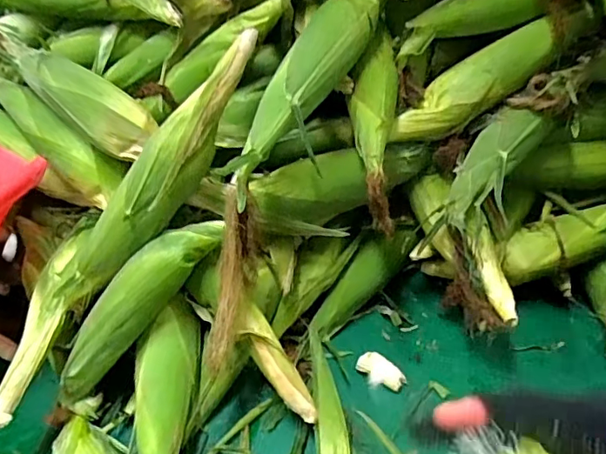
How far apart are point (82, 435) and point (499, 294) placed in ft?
1.542

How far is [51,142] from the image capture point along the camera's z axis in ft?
2.076

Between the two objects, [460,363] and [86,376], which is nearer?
[86,376]

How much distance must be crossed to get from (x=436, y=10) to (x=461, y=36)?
51 millimetres

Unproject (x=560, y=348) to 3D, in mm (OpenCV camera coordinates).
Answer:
(320, 151, 668)

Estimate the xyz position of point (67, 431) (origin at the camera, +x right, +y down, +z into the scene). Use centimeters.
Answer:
(-24.6, 21.4, 54.7)

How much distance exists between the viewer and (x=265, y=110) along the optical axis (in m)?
0.520

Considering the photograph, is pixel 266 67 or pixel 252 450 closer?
pixel 252 450

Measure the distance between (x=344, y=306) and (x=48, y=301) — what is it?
1.148 ft

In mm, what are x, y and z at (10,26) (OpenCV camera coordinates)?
(-410, -281, 710)

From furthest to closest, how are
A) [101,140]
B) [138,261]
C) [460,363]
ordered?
1. [460,363]
2. [101,140]
3. [138,261]

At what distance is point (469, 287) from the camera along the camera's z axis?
0.597 metres

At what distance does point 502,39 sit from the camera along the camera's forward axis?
2.003 feet

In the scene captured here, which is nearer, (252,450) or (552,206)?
(252,450)

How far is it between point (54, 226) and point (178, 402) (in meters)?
0.315

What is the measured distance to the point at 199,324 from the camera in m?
0.598

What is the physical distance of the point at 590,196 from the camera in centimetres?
70.5

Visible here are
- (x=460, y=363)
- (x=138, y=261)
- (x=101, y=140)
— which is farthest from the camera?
(x=460, y=363)

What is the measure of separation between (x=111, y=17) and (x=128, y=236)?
0.329 metres

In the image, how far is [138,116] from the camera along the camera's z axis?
0.603 metres

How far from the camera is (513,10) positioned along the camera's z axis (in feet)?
1.988

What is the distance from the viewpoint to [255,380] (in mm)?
635

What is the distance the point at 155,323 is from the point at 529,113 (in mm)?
486
